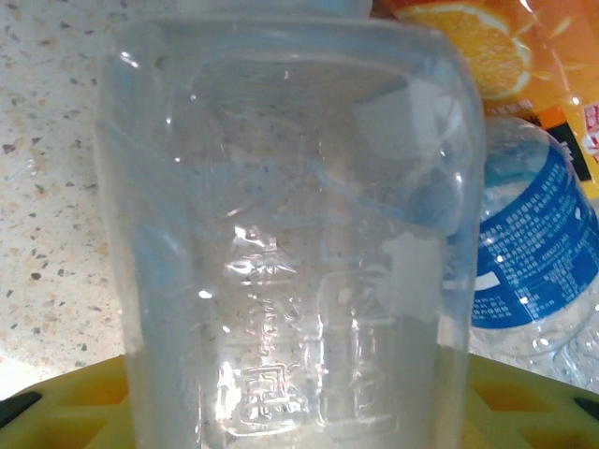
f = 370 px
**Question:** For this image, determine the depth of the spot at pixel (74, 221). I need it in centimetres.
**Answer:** approx. 11.1 cm

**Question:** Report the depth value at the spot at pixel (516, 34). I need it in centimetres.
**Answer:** approx. 10.5 cm

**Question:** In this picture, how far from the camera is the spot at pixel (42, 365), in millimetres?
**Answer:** approx. 113 mm

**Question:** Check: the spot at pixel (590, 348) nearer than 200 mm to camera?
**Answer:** yes

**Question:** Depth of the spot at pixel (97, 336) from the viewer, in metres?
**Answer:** approx. 0.118 m

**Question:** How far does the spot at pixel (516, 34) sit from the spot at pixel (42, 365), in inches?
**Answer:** approx. 6.9 in

